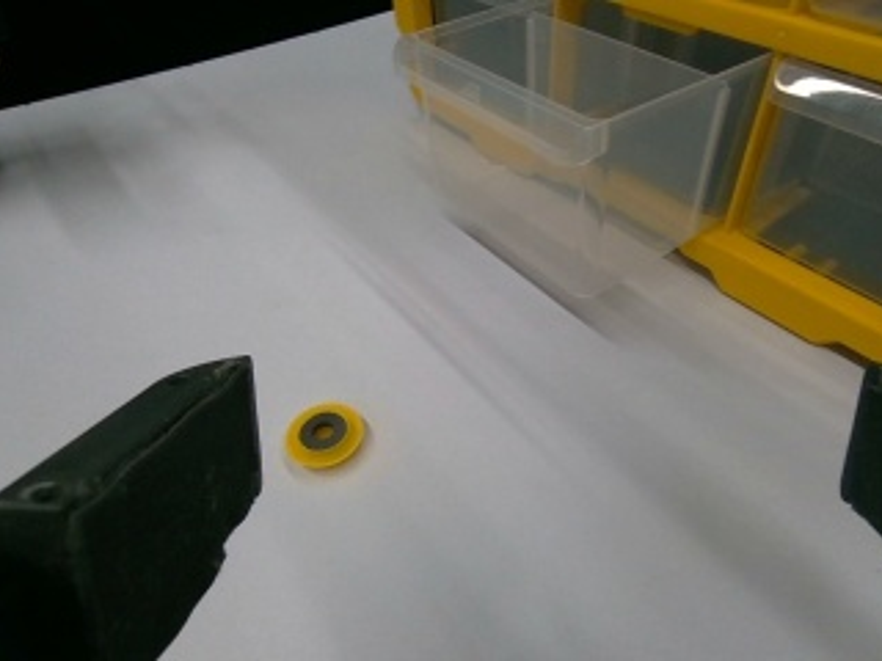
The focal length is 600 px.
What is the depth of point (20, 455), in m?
0.232
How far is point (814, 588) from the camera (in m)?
0.185
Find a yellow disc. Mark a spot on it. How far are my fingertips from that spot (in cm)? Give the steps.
Where the fingertips would meet: pixel (537, 365), depth ≈ 11.2 cm
Yellow disc: pixel (326, 431), depth ≈ 23.3 cm
Ahead = object depth − fingertip depth = 23.3 − 11.2 = 12.1 cm
Right of the fingertips ≈ -7.2 cm
Down from the fingertips ≈ 3.3 cm
Straight-line distance = √(ahead² + right² + down²) = √(12.1² + (-7.2)² + 3.3²) = 14.5 cm
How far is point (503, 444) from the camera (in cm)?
22.8
